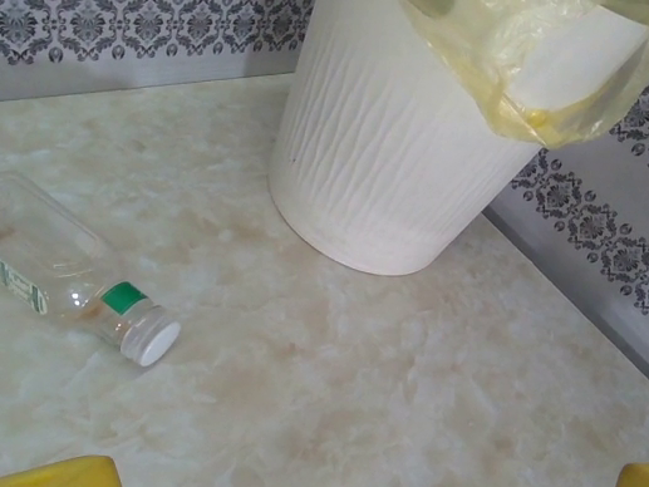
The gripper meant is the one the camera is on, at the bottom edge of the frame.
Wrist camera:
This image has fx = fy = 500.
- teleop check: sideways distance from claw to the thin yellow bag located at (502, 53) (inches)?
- 3.1 inches right
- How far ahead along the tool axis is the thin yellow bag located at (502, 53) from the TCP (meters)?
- 0.257 meters
